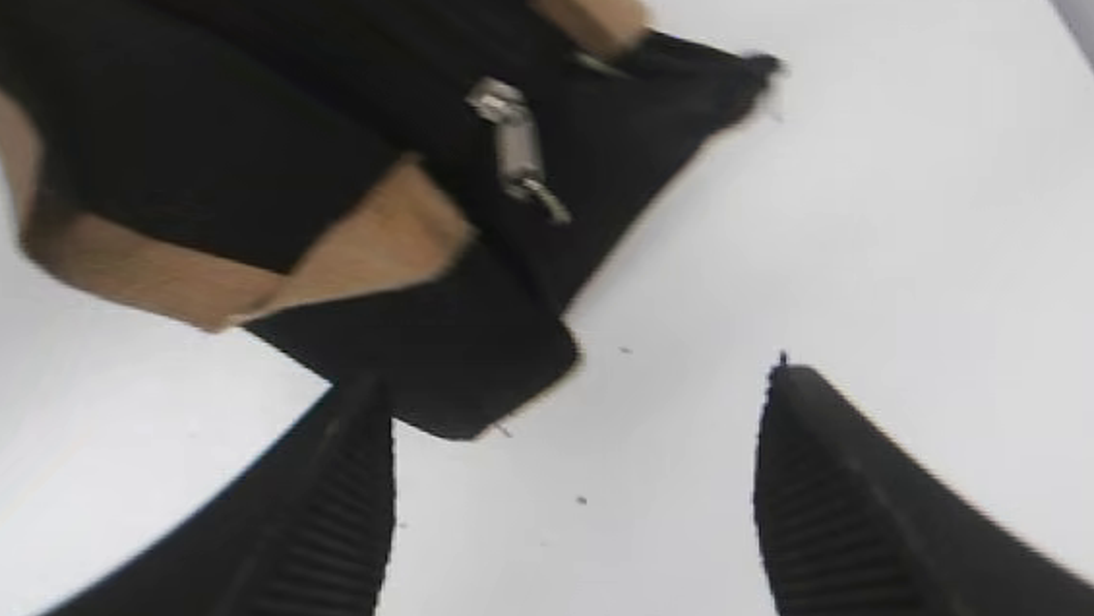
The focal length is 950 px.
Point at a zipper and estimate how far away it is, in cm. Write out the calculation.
Location: (498, 103)
Edges: (488, 79), (540, 206)
Apparent size = √((540 - 488)² + (206 - 79)²) = 137 px
Actual size ≈ 4.9 cm
Depth = focal length × actual size / apparent size = 950 × 4.9 / 137 = 34.0 cm
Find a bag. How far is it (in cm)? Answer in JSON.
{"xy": [304, 113], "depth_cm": 31.2}
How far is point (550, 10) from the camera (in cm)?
35.7
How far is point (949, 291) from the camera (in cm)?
41.3
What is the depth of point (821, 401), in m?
0.107
